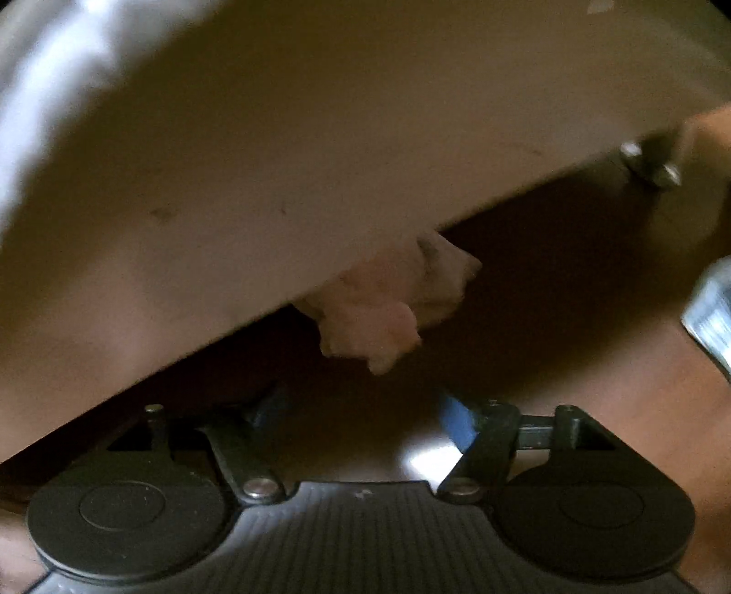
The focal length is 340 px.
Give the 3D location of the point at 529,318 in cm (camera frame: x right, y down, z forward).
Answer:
(14.2, 1.3, 26.8)

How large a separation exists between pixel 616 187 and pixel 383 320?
306mm

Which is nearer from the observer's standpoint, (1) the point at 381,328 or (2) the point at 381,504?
(2) the point at 381,504

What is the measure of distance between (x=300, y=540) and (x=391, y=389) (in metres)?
0.240

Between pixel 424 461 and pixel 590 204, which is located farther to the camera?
pixel 590 204

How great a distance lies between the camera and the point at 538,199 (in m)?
0.309

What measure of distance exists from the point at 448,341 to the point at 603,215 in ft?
0.701

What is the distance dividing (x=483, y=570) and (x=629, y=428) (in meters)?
0.264

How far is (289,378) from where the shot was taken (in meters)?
0.315

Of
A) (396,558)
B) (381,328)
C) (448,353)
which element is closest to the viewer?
(396,558)

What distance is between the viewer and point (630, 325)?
0.764ft

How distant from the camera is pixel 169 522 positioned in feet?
0.140

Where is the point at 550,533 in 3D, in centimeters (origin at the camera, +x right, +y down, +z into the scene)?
(3.1, 3.9, 4.1)

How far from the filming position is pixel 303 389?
30.5cm

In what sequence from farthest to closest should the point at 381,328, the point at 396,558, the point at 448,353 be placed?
the point at 448,353, the point at 381,328, the point at 396,558

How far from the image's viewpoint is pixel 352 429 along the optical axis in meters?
0.276

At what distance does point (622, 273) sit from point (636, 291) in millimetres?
22

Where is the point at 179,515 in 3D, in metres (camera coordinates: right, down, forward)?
(-0.032, 0.037, 0.045)

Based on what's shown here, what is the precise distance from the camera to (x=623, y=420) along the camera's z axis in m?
0.205

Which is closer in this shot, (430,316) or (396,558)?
(396,558)

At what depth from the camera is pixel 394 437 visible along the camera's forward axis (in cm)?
26.1

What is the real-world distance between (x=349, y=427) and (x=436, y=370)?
88 mm

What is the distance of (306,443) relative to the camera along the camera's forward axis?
28.3 cm
